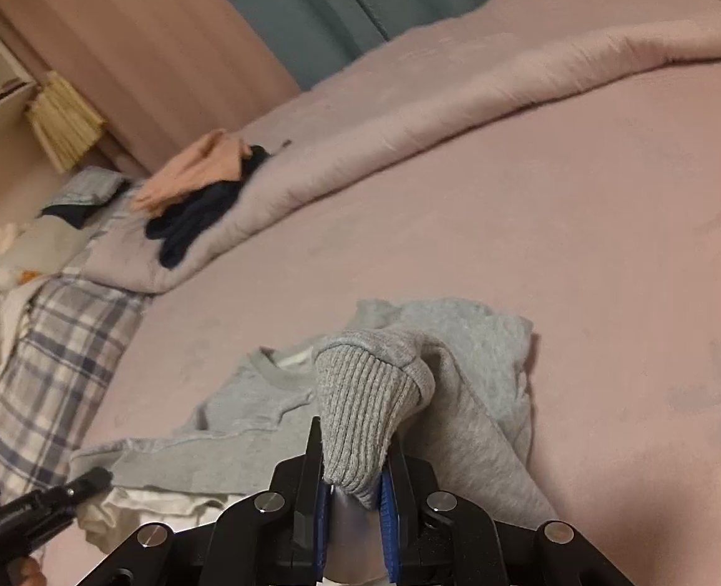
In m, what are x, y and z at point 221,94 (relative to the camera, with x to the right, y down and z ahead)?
(-0.450, -0.671, 1.103)

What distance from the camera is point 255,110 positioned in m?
1.143

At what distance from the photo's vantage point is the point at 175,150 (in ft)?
4.023

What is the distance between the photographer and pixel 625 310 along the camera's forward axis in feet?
0.665

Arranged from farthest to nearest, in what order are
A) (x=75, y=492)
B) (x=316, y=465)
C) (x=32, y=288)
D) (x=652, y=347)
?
(x=32, y=288)
(x=75, y=492)
(x=652, y=347)
(x=316, y=465)

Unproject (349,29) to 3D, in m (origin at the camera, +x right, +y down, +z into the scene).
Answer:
(-0.026, -0.766, 0.929)

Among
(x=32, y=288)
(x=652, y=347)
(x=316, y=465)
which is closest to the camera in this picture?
(x=316, y=465)

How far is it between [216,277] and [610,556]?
64.8 cm

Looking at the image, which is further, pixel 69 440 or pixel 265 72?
pixel 265 72

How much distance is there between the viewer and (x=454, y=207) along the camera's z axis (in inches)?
14.89

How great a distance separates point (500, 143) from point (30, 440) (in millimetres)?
896

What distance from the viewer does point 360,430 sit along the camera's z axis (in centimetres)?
9.5

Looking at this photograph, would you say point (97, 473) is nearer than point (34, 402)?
Yes

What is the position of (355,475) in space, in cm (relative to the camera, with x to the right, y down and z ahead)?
(-0.1, 4.4, 8.5)

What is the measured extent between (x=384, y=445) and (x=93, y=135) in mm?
1463

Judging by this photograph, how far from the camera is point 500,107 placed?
432mm

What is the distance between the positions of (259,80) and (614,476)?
1291mm

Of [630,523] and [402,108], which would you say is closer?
[630,523]

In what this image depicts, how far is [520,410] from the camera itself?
0.615ft

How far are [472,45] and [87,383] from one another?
0.982 m

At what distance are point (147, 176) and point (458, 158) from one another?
1.294 metres

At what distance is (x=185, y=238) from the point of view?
68.8 centimetres

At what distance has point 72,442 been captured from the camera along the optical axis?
21.27 inches
